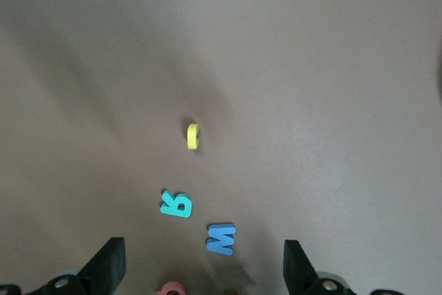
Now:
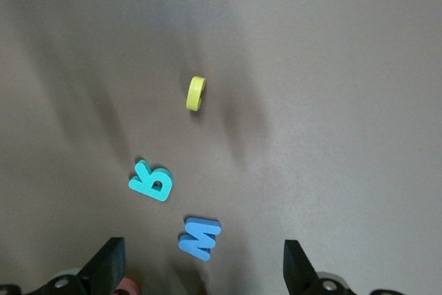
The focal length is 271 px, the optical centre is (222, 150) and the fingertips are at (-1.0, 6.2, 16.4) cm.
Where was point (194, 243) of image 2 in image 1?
[218, 243]
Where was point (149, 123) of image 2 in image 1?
[164, 163]
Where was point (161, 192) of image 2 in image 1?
[185, 211]
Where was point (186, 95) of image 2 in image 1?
[187, 139]
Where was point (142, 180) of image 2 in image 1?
[169, 205]
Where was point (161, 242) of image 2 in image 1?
[193, 248]
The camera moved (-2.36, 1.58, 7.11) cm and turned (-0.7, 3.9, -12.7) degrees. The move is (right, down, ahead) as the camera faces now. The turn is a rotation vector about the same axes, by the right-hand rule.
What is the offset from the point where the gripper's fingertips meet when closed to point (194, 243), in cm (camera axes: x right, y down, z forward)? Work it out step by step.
In image 1: (218, 243)
Lens distortion: small
With the camera's turn undone = (218, 243) rotated by (0.7, -3.9, 12.7) degrees = (180, 235)
Disparity in x = 180 − 194 = -14 px
Pixels from centre = 180 − 222 = -42 px
Depth = (focal length × move right − pixels from centre × move ahead) / disparity = (271 × (-2.36) − (-42) × 7.11) / (-14) = (-639.56 − (-298.62)) / (-14) = -340.94 / (-14) = 24.4 cm
Right of the camera = (x − centre x) × depth / focal length = (194 − 222) × 24.4 / 271 = -2.5 cm
Down from the camera = (y − centre y) × depth / focal length = (243 − 150) × 24.4 / 271 = 8.4 cm
Offset = (right, down, depth) − fingertips = (-2.5, 8.4, 24.4) − (-1.0, 6.2, 16.4) = (-1.5, 2.2, 8.0) cm
Would closing now pinch that exact spot? no
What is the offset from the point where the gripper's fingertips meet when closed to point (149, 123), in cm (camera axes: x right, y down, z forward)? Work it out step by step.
In image 1: (164, 163)
Lens distortion: small
With the camera's turn undone = (164, 163) rotated by (0.7, -3.9, 12.7) degrees = (143, 145)
Disparity in y = 145 − 123 = 22 px
Pixels from centre = 145 − 150 = -5 px
Depth = (focal length × move down − pixels from centre × move ahead) / disparity = (271 × 1.58 − (-5) × 7.11) / 22 = (428.18 − (-35.55)) / 22 = 463.73 / 22 = 21.1 cm
Right of the camera = (x − centre x) × depth / focal length = (149 − 222) × 21.1 / 271 = -5.7 cm
Down from the camera = (y − centre y) × depth / focal length = (123 − 150) × 21.1 / 271 = -2.1 cm
Offset = (right, down, depth) − fingertips = (-5.7, -2.1, 21.1) − (-1.0, 6.2, 16.4) = (-4.7, -8.3, 4.7) cm
Would closing now pinch that exact spot? no
